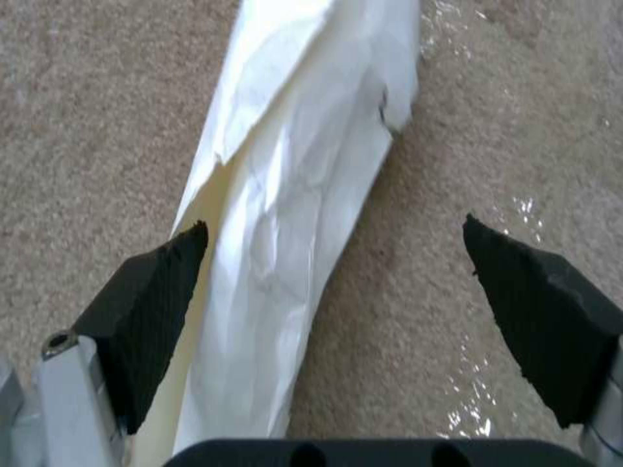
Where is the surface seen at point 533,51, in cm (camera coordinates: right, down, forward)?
(14.7, -9.2, 20.6)

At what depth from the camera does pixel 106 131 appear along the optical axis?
0.169m

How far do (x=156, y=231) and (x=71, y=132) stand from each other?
0.061 m

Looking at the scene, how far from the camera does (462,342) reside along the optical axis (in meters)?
0.174

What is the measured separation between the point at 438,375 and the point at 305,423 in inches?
2.90

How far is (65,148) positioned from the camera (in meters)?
0.166

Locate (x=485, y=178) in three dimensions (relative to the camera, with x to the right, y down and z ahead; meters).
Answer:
(0.106, -0.026, 0.189)

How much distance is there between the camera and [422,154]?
0.613 feet

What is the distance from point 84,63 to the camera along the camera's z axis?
0.173m

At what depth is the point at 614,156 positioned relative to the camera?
20.2 cm

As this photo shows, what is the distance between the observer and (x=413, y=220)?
18.0 centimetres

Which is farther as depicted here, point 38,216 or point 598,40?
point 598,40

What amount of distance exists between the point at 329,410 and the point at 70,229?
14.9 centimetres

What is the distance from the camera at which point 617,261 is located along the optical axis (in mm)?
191

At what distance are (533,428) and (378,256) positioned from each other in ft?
0.361

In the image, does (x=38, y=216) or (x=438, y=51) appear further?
(x=438, y=51)

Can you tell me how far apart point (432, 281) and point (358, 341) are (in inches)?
1.95

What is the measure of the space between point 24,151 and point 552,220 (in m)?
0.298

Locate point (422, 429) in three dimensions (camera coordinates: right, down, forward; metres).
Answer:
(0.059, 0.076, 0.165)

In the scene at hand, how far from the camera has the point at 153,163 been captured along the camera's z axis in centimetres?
17.0
